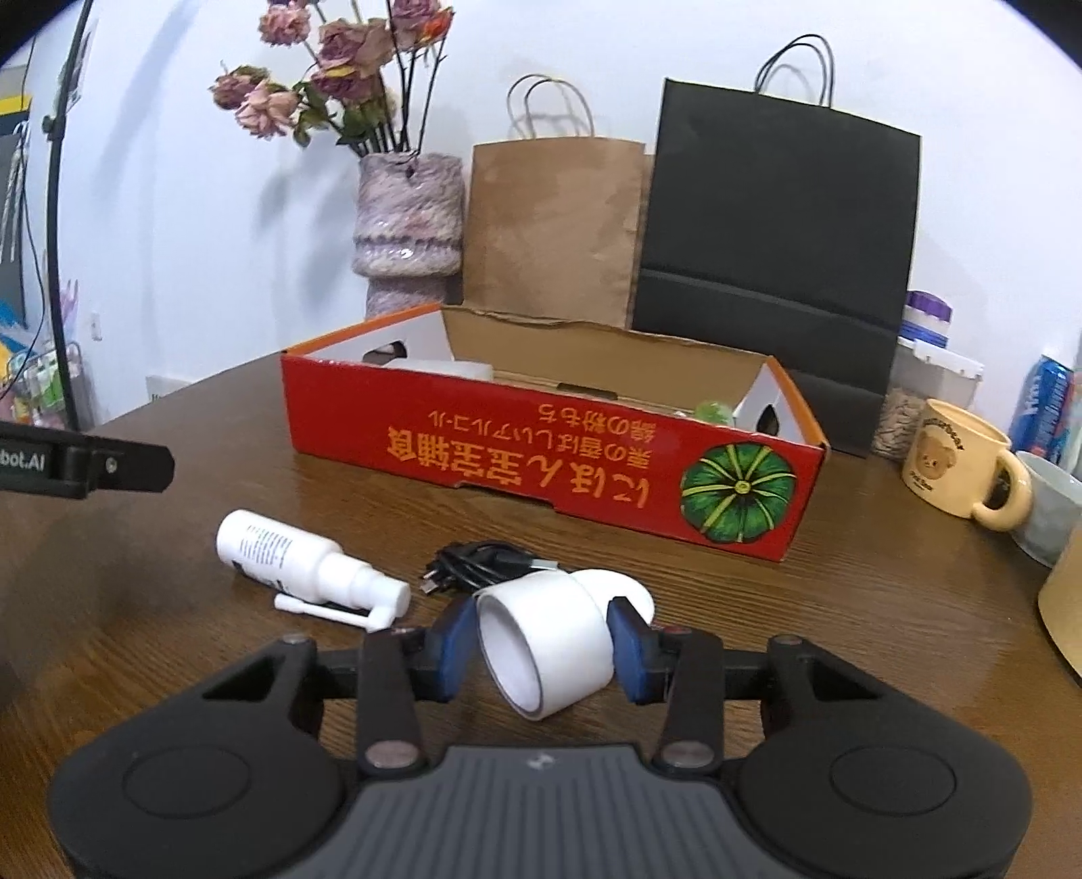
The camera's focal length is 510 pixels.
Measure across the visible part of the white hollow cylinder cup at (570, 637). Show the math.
True size ≈ 3.8 cm
Edges: (549, 571), (590, 695)
Size in the image = sqrt((590 - 549)^2 + (695 - 571)^2) = 131 px
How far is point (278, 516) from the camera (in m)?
0.26
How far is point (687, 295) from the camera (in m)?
0.42
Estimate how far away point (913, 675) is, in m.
0.18
